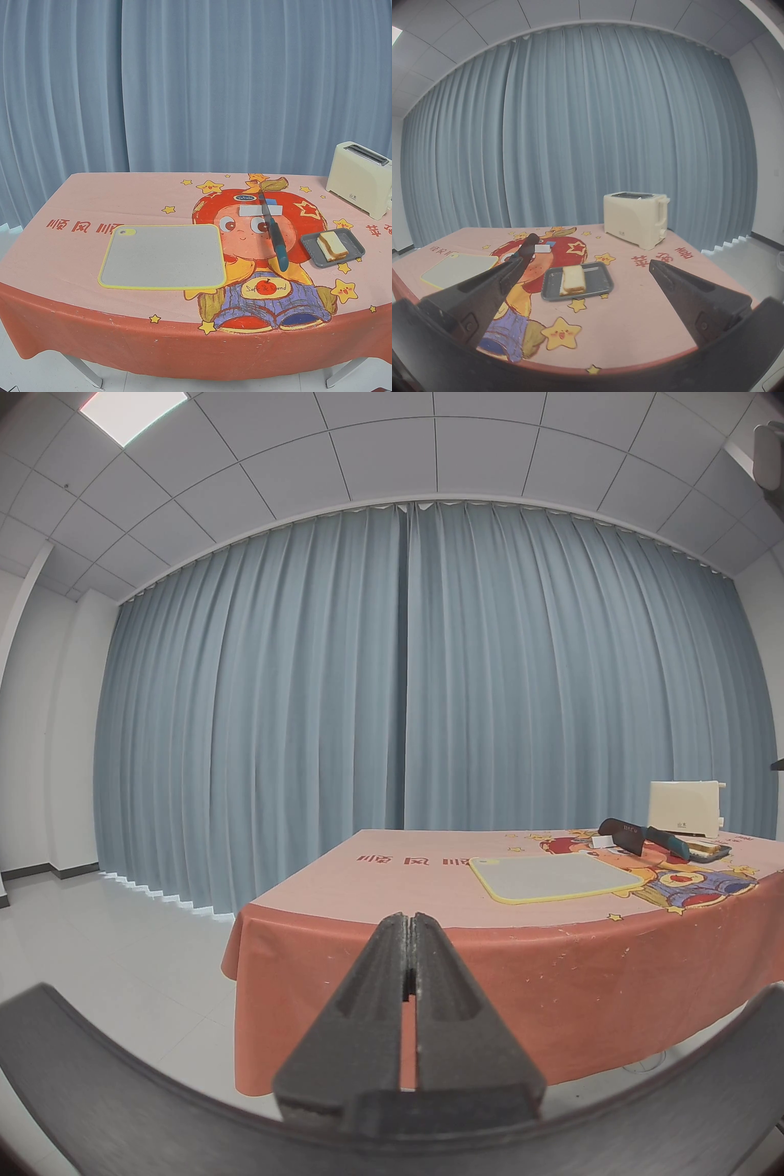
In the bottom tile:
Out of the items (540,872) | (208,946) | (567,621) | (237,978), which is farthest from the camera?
(567,621)

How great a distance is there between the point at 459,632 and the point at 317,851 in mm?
1390

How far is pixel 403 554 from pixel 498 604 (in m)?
0.686

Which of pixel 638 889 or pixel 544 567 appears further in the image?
pixel 544 567

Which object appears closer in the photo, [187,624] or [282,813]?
[282,813]

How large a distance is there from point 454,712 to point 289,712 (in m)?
0.880

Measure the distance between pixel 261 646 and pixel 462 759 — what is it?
136.0 cm

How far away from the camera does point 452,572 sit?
1.292 m

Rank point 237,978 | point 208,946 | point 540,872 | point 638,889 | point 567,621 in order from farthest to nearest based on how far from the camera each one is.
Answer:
point 567,621
point 208,946
point 540,872
point 638,889
point 237,978

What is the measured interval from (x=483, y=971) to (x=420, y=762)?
1.120 m

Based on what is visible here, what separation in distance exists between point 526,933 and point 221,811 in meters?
1.703

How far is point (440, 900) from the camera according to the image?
327mm

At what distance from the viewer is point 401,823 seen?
4.415ft

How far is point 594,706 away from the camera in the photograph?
1179 millimetres

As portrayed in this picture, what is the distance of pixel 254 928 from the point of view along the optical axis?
25.7cm

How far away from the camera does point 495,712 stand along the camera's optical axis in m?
1.265

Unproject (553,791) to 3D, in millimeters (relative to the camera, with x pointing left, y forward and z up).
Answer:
(-819, 1226, -41)

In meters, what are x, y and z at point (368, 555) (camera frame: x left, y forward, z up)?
(0.154, 1.349, 1.422)

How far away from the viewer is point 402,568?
4.404ft

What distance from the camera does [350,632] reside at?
52.98 inches

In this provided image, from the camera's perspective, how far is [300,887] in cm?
36.4

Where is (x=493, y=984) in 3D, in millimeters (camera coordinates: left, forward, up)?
(-98, 216, -199)

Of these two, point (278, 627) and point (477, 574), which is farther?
point (278, 627)
